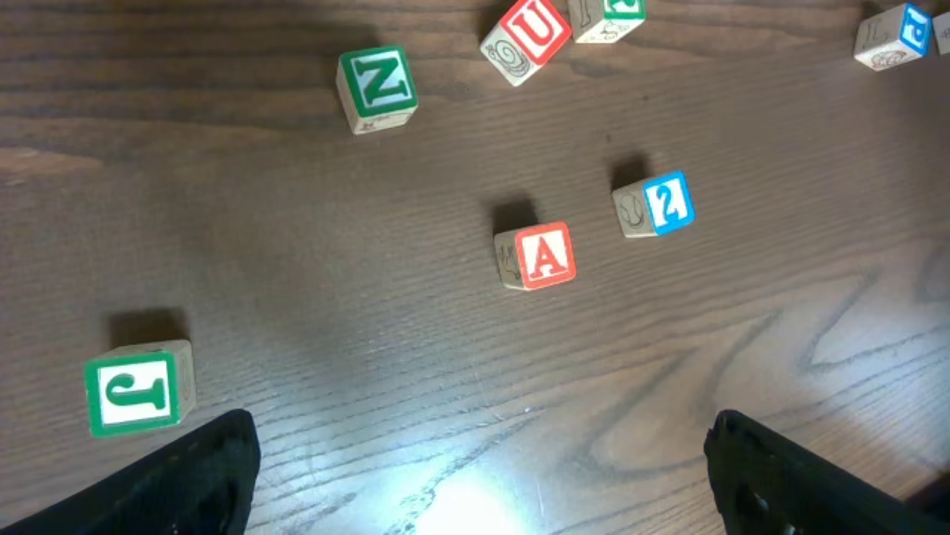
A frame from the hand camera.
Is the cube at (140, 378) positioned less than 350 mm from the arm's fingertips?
yes

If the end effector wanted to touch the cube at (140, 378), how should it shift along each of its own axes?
left by 131 mm, down by 48 mm and forward by 77 mm

